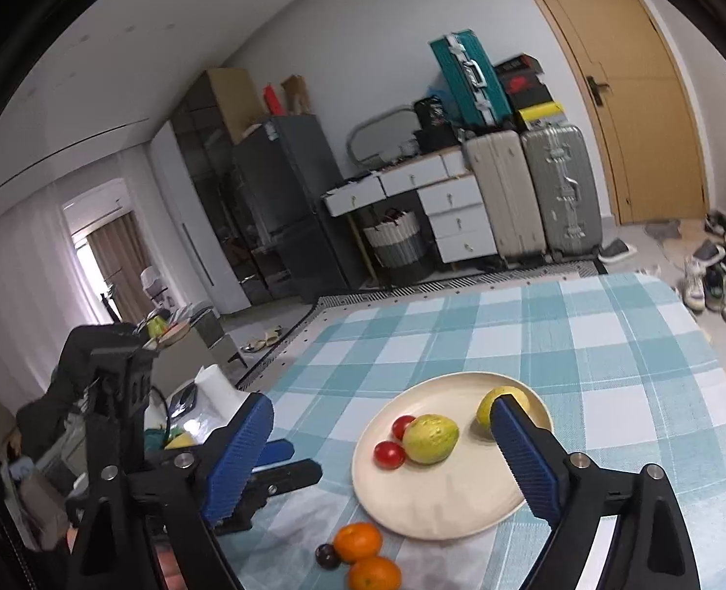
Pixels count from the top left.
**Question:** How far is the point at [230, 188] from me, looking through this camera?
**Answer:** About 2.46 meters.

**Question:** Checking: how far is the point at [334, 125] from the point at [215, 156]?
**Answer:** About 1.16 meters.

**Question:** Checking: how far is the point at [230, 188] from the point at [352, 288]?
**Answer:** About 1.51 meters.

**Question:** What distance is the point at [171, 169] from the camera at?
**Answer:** About 2.63 meters.

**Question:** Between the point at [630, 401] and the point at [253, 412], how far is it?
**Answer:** About 0.34 meters.

